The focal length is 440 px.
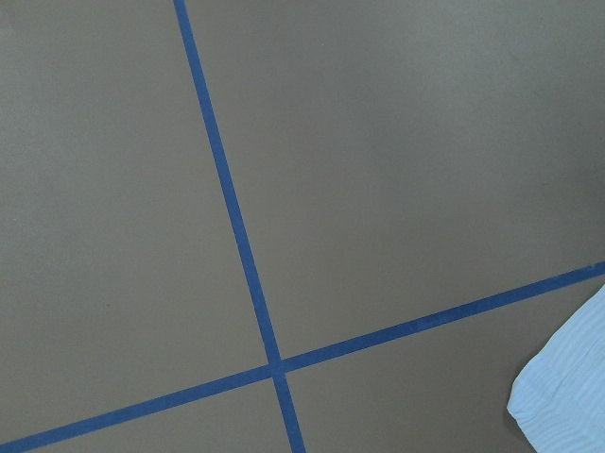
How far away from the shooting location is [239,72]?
39.6 cm

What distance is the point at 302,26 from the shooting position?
0.41 m

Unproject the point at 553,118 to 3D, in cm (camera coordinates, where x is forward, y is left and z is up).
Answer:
(38.3, -21.9, 9.7)

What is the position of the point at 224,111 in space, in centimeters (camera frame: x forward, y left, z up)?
(38.8, 6.9, 10.4)

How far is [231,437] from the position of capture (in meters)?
0.33

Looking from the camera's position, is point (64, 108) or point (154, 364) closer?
point (154, 364)

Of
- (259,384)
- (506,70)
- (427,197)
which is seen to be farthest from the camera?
(506,70)

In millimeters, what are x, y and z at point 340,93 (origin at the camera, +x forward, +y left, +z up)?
(390, -34, 120)

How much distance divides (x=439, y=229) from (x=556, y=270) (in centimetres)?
9.8

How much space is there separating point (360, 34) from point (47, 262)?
336 millimetres

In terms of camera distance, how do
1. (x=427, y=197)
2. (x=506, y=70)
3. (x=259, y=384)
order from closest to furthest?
(x=259, y=384) < (x=427, y=197) < (x=506, y=70)

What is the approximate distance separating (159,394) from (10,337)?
0.423 ft

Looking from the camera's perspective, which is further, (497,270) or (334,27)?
(334,27)

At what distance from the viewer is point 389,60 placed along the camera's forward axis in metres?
0.40

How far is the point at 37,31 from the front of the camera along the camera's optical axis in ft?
1.33

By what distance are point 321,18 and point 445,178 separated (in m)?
0.19

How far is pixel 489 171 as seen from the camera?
0.37 m

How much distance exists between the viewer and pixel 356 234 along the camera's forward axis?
1.191ft

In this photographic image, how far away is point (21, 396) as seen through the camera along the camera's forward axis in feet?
1.11

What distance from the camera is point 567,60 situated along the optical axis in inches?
15.56

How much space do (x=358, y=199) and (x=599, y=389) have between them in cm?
23.5

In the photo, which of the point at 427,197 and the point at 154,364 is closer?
the point at 154,364

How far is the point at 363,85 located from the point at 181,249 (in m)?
0.21
